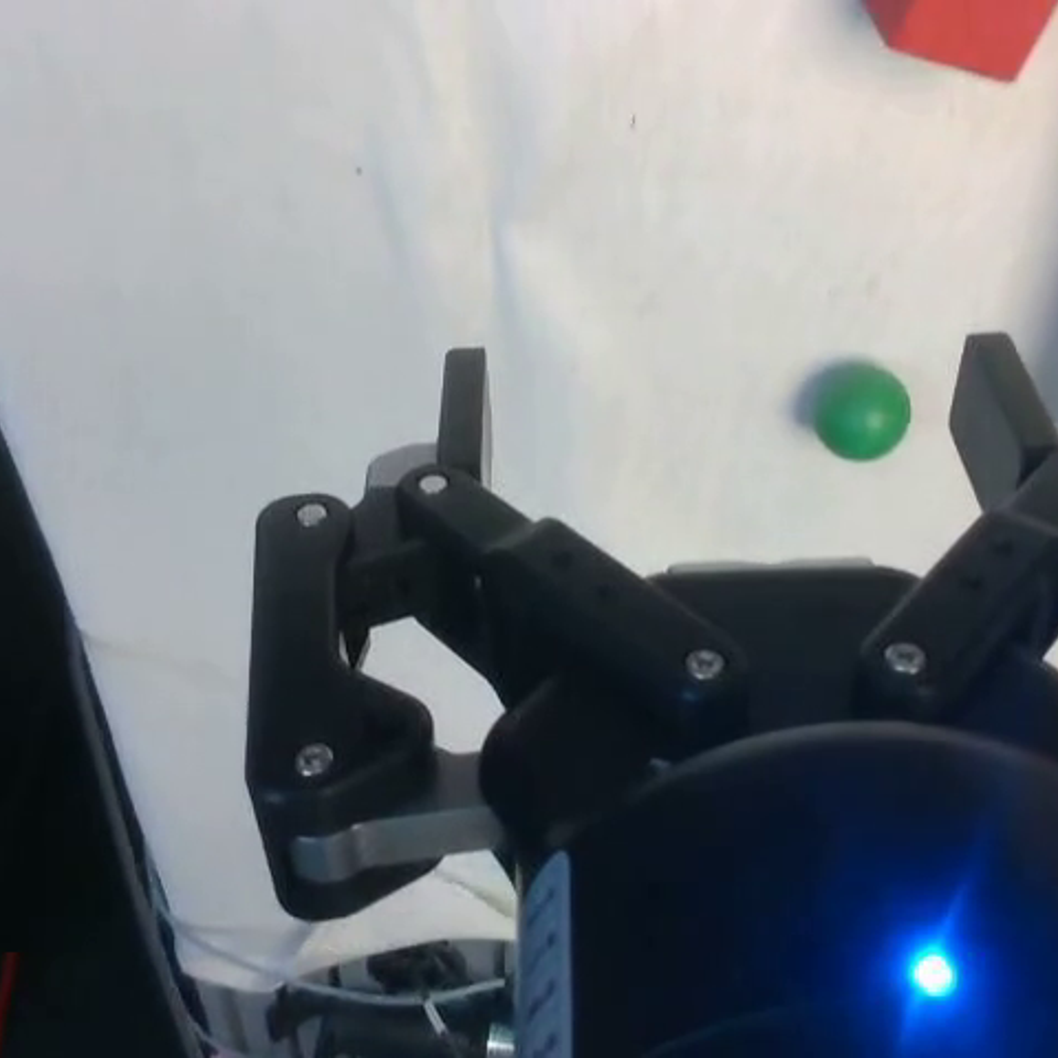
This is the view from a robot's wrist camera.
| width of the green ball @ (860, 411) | 41 mm. |
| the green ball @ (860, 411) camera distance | 594 mm. |
